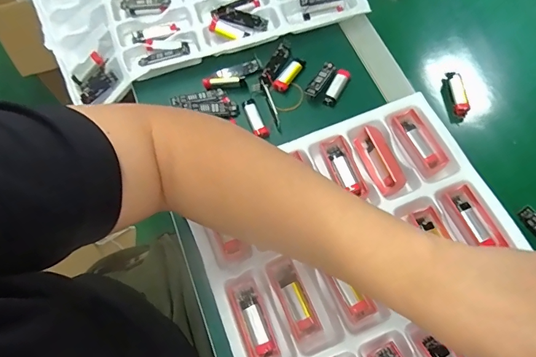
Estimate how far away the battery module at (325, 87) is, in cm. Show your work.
Endpoints: (334, 65), (311, 102)
True span: about 5.5 cm
Span in the image = sqrt((334 - 311)^2 + (102 - 65)^2) = 44 px
Focal length: about 390 px
Distance from the camera = focal length * true span / span in the image = 390 * 5.5 / 44 = 48.8 cm
